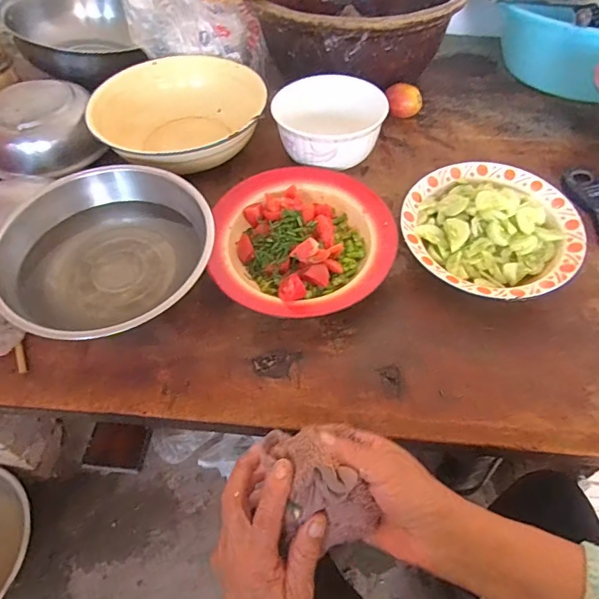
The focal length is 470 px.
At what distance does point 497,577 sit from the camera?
1.030 ft

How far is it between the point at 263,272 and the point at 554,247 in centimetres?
35.4

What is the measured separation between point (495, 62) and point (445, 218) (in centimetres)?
53.2

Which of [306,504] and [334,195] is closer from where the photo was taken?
[306,504]

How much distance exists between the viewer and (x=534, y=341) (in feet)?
1.713

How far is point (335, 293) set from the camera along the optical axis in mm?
541

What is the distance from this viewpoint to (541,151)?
70.5 cm

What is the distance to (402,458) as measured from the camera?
1.127 feet

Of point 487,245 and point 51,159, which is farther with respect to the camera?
point 51,159

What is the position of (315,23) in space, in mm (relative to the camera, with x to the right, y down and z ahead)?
(22, -389, 663)

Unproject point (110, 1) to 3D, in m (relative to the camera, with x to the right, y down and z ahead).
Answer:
(-0.336, -0.531, 0.837)

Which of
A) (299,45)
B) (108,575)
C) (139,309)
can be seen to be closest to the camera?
(139,309)

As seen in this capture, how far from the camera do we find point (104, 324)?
525mm

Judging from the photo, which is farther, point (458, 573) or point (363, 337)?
point (363, 337)

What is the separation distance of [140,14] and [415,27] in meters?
0.418

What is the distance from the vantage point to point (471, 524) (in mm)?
316

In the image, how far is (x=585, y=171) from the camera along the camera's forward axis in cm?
65.3

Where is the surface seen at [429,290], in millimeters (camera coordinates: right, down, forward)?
(158, -11, 573)

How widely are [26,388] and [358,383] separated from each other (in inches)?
13.90

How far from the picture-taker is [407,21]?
67.1 cm

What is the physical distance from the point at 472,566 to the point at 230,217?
450 millimetres

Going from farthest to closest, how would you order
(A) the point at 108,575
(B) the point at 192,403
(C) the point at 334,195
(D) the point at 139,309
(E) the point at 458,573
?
1. (A) the point at 108,575
2. (C) the point at 334,195
3. (D) the point at 139,309
4. (B) the point at 192,403
5. (E) the point at 458,573

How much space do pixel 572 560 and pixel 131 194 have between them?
53.3 centimetres
